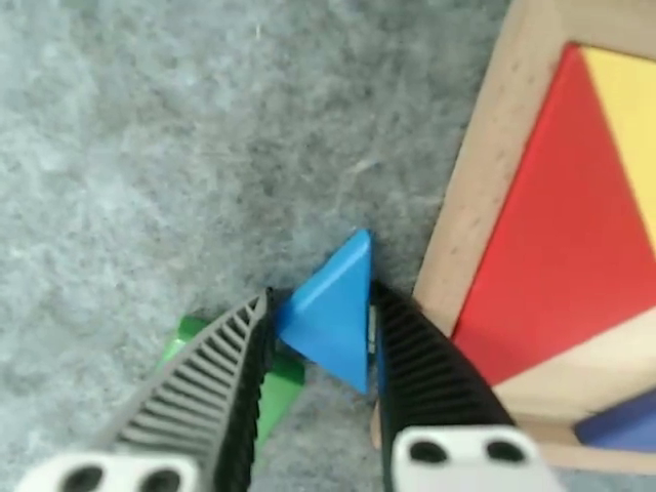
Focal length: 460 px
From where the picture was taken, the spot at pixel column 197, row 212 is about 3.9 inches away.
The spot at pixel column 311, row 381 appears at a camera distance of 4.8 inches.
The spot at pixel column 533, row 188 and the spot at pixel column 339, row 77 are 1.6 inches apart.
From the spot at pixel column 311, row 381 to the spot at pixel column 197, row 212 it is 2.1 inches.
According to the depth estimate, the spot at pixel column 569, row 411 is 4.8 inches from the camera.
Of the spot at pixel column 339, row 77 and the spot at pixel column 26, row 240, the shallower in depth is the spot at pixel column 339, row 77.
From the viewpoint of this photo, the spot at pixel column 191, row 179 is 3.7 inches away.
